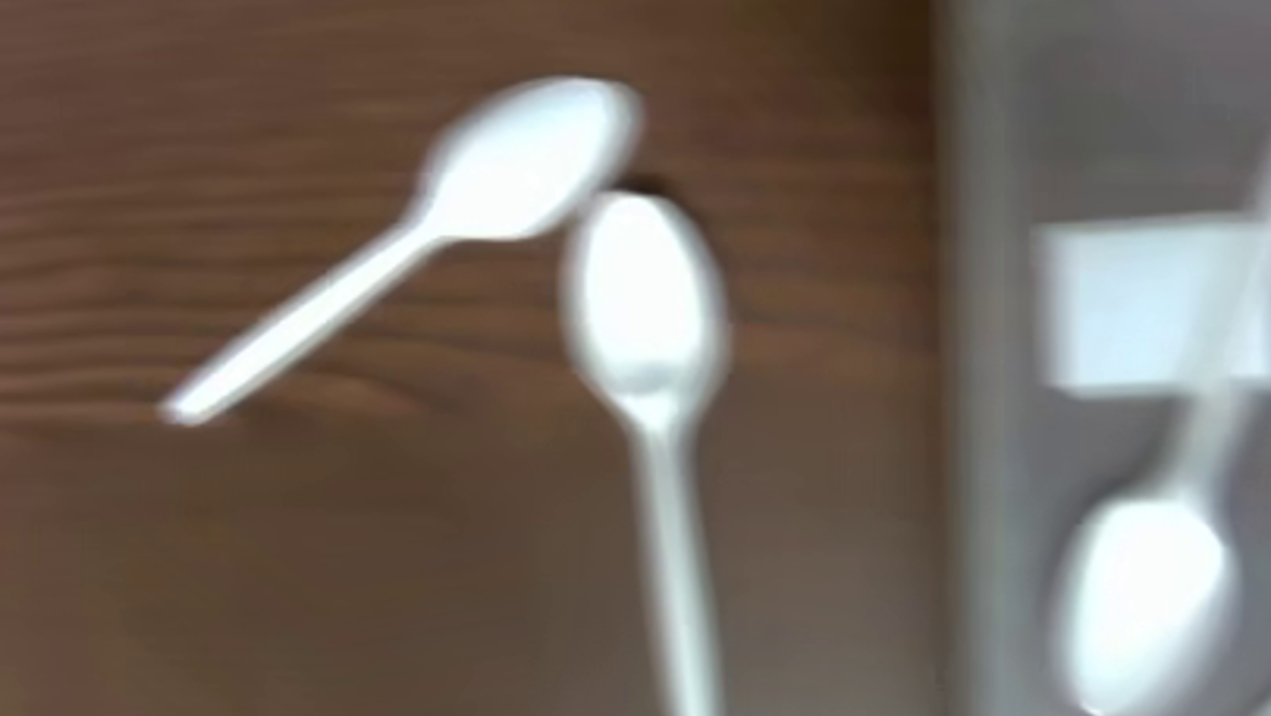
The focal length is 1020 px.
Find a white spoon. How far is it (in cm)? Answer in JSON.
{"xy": [535, 152], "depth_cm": 30.1}
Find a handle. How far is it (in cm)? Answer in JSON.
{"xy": [327, 303], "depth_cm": 31.3}
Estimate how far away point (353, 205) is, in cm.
31.0
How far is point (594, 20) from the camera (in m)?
0.296
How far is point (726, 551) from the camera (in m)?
0.299
